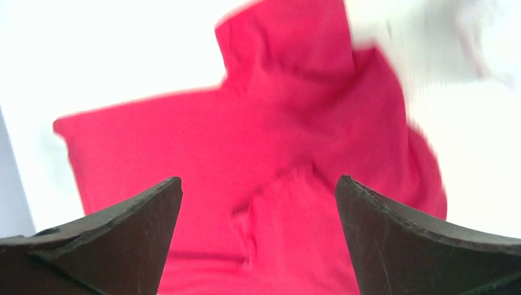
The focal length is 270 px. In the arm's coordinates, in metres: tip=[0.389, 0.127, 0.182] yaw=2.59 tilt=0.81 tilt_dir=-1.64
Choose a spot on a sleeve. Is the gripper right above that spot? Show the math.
Sleeve: pixel (289, 55)
Spot straight below the gripper: (323, 139)
Offset right in the picture ≈ -0.042 m
Offset up in the picture ≈ 0.093 m
Picture right, in the arm's axes = (cos(yaw), sin(yaw)) = (cos(2.59), sin(2.59)) = (-0.852, 0.524)
Picture up, in the arm's axes = (-sin(yaw), cos(yaw)) = (-0.524, -0.852)
Move = offset right * picture right + offset up * picture up = -0.042 * (-0.852, 0.524) + 0.093 * (-0.524, -0.852) = (-0.013, -0.101) m
Target = tip + move = (0.389, 0.127) + (-0.013, -0.101) = (0.376, 0.026) m
Length of the move = sqrt((-0.013)^2 + (-0.101)^2) = 0.102 m
Lined up (within 0.02 m)? 0.102 >= 0.02, so no
